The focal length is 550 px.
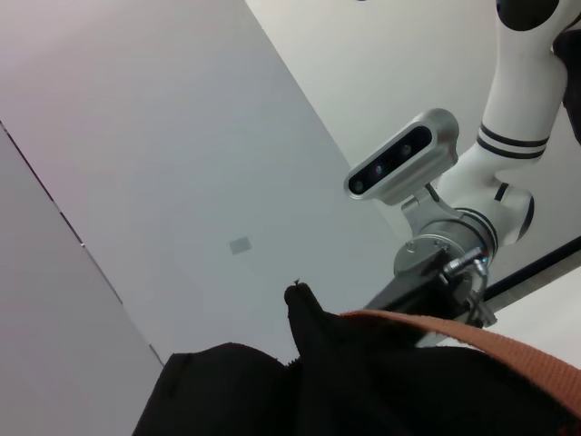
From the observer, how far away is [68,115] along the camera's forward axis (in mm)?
831

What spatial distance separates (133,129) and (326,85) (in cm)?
96.8

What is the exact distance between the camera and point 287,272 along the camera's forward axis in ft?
2.776

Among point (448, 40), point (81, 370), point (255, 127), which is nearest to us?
point (81, 370)

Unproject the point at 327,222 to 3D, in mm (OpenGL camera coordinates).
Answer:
(65, -4, -840)

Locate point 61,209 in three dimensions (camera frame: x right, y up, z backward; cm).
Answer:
(-33.5, 1.7, -83.7)

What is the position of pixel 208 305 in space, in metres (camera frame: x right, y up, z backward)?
(-0.117, -0.131, -0.851)

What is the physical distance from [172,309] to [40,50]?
432 mm

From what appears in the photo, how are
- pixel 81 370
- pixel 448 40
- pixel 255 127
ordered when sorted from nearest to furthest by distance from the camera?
pixel 81 370, pixel 255 127, pixel 448 40

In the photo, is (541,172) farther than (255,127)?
Yes

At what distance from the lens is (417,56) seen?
1.655m

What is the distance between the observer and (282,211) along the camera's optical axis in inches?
33.06

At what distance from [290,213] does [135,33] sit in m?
0.350

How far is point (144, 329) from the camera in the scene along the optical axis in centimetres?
84.9

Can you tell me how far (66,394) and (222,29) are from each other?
0.546 m

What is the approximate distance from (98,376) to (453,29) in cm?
139.3

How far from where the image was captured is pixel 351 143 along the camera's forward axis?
5.590 ft

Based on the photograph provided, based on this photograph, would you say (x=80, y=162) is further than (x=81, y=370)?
Yes

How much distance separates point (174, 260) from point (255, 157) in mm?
200

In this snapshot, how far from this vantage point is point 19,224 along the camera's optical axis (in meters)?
0.761

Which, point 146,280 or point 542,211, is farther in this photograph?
point 542,211

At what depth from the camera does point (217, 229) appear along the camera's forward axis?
0.843m

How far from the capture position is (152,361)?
840 millimetres
